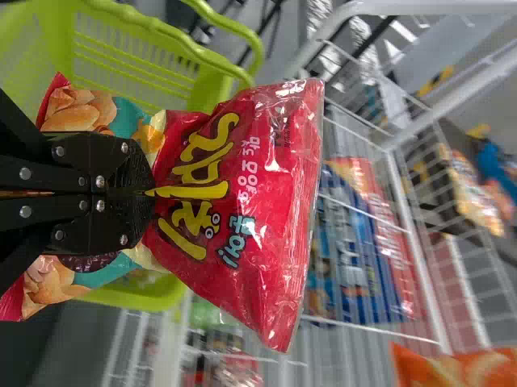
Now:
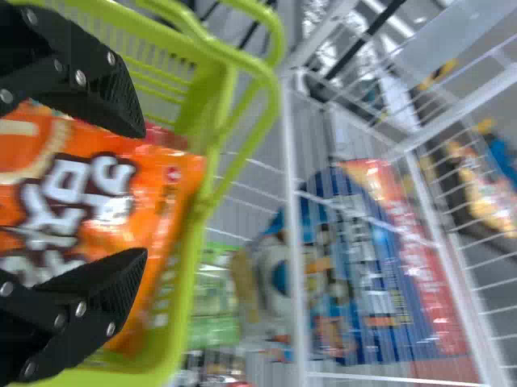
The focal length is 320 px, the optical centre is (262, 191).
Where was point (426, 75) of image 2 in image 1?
[423, 82]
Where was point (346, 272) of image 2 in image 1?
[328, 252]
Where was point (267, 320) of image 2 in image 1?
hidden
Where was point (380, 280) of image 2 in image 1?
[355, 258]
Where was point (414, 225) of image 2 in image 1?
[389, 214]
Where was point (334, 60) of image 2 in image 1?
[336, 66]
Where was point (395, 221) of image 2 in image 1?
[373, 210]
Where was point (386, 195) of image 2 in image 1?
[366, 188]
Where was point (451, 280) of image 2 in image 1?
[418, 261]
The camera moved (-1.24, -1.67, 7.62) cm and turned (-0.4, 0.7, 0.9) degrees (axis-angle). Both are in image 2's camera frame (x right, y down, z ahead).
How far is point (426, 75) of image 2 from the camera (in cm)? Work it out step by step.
Same point in image 1: (423, 82)
Lens distortion: small
Without the rotation = (423, 82) rotated by (0.4, -0.7, -0.9) degrees = (417, 78)
Shift in x = 417 − 426 = -9 px, too small to triangulate
Depth ≈ 218.2 cm
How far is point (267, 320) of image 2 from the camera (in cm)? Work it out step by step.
Same point in image 1: hidden, so can't triangulate
Depth ≈ 44.3 cm
